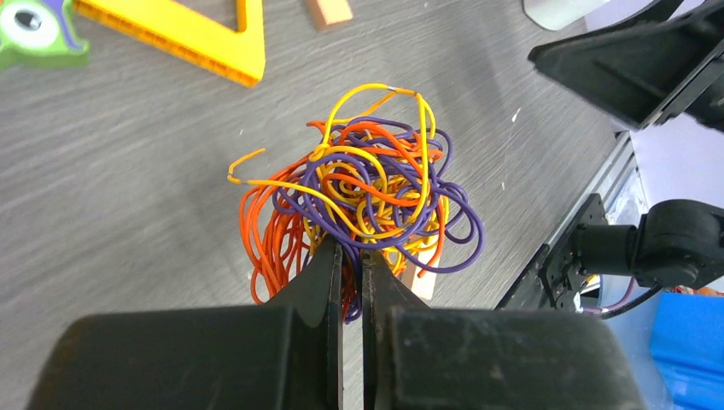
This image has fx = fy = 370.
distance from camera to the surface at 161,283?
roughly 19.0 centimeters
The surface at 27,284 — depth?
roughly 15.8 centimeters
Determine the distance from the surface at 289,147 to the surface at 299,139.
roughly 0.9 centimeters
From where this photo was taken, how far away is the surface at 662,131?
roughly 61.8 centimeters
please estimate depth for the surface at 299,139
roughly 24.4 centimeters
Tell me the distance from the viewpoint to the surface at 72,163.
roughly 17.0 centimeters
